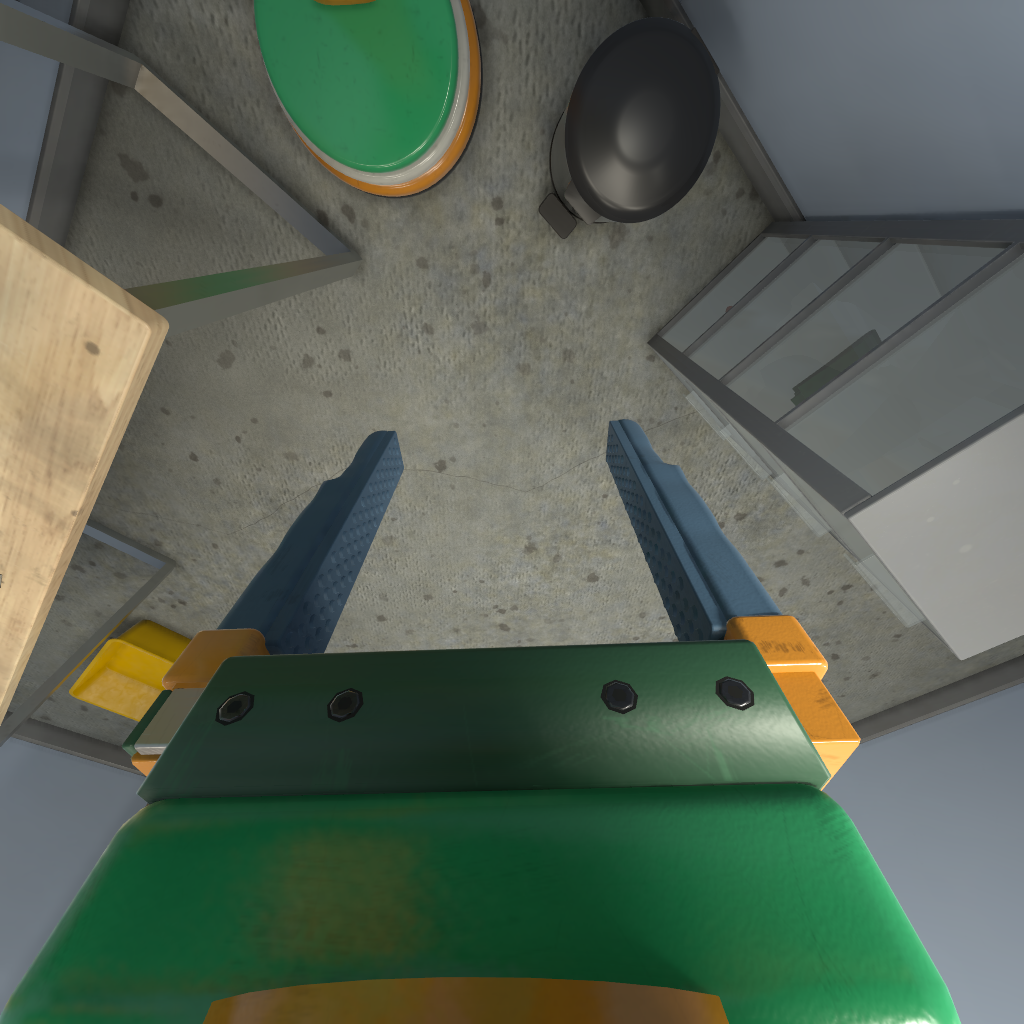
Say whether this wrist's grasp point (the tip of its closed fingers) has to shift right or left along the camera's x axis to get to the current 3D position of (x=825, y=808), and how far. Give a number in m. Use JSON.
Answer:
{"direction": "right", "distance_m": 0.036}

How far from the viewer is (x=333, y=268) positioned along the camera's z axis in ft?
3.002

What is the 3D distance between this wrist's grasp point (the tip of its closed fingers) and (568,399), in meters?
1.200

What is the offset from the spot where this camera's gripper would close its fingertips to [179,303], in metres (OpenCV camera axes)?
(-0.380, -0.214, 0.320)

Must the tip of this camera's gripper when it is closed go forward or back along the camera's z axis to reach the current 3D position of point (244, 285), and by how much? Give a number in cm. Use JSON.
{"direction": "forward", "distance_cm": 44.3}

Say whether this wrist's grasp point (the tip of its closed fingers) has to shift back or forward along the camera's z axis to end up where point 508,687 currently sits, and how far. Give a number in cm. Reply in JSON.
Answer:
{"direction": "back", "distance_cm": 10.8}

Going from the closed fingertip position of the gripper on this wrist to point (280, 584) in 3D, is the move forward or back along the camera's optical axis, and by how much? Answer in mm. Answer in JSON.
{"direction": "back", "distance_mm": 74}

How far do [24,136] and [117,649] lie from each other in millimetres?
1974

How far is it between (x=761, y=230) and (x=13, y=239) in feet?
4.441

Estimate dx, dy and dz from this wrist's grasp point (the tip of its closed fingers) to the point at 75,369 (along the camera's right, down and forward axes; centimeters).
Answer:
(-43.1, -11.5, 25.3)

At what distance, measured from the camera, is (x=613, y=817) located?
0.044m

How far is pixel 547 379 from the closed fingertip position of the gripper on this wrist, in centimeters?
117.4

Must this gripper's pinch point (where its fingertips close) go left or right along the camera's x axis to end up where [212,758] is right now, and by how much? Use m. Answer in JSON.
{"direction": "left", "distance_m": 0.034}

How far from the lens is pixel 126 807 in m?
2.356

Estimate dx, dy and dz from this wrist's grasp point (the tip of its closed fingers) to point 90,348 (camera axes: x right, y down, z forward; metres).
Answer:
(-0.404, -0.132, 0.242)

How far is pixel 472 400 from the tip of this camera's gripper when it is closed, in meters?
1.193

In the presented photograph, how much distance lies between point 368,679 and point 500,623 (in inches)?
74.24

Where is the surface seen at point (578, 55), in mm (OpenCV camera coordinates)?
(140, -963, 890)

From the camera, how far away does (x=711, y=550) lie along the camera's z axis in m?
0.094

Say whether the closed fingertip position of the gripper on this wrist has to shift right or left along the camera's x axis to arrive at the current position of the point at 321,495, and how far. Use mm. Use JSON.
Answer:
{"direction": "left", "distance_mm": 52}
